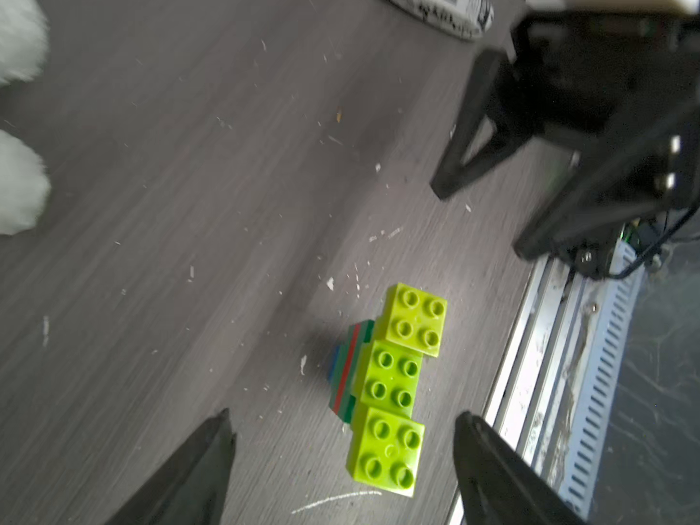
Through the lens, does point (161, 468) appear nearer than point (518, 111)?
Yes

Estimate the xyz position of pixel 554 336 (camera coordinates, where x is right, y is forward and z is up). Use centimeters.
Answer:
(22.0, 36.1, -7.5)

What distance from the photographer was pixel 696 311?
41.3 centimetres

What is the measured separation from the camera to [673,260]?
0.425 metres

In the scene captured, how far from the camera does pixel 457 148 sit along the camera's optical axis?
18.8 centimetres

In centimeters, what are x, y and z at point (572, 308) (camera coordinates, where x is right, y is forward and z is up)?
(24.8, 37.5, -4.7)

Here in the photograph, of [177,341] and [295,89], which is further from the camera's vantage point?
[295,89]

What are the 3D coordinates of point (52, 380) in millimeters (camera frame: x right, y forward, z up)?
(-237, 250, -88)

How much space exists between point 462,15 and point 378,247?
316mm

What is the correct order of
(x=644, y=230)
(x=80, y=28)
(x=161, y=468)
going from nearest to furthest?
(x=161, y=468) < (x=80, y=28) < (x=644, y=230)

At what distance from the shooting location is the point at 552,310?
369mm

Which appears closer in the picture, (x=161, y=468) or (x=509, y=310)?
(x=161, y=468)

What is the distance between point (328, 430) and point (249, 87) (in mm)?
339

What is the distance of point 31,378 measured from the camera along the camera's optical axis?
24.7cm

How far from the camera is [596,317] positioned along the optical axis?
37.8cm

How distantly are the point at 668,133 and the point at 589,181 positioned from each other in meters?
0.029

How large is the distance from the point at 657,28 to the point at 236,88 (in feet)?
1.112

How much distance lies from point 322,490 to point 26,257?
1.029 ft

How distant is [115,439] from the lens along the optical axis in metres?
0.251

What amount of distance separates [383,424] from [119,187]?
303 millimetres

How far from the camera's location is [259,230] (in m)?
0.315

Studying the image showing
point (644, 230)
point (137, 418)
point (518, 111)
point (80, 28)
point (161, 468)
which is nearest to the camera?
point (161, 468)

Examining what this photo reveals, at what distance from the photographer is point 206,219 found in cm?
30.5
